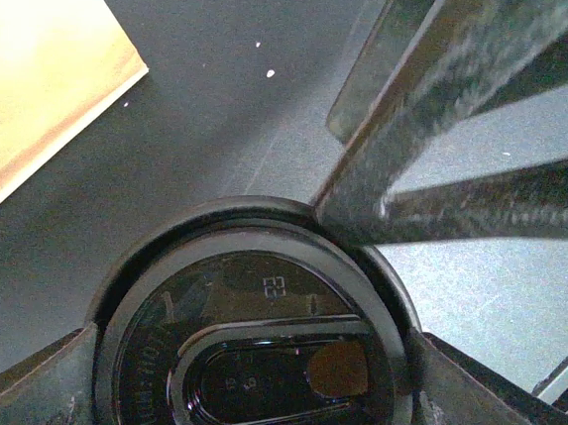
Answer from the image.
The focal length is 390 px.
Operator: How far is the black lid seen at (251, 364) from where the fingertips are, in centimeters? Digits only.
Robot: 0.6
